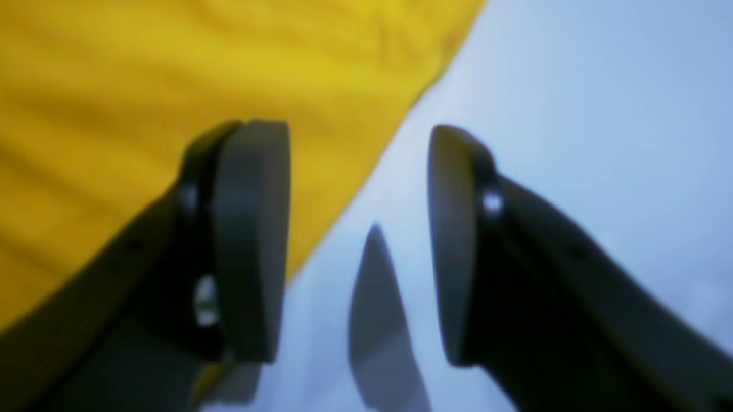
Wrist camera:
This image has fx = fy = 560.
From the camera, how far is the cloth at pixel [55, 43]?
Maybe 16.6 cm.
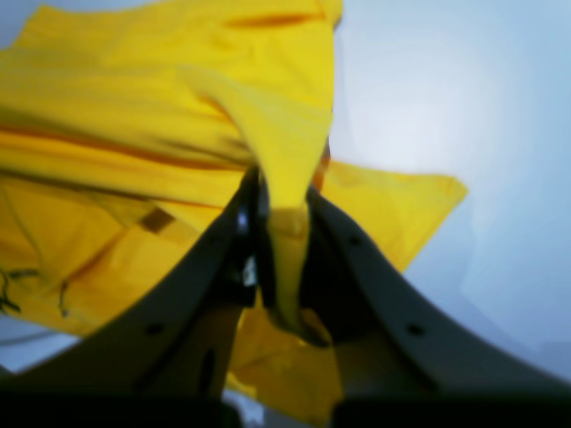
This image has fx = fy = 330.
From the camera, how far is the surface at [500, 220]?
Maybe 16.1 cm.
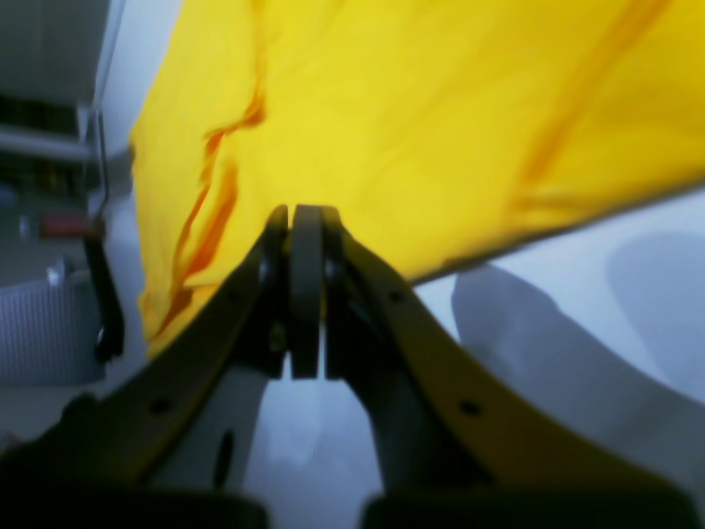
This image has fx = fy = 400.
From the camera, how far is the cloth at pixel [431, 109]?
Maybe 21.5 cm.
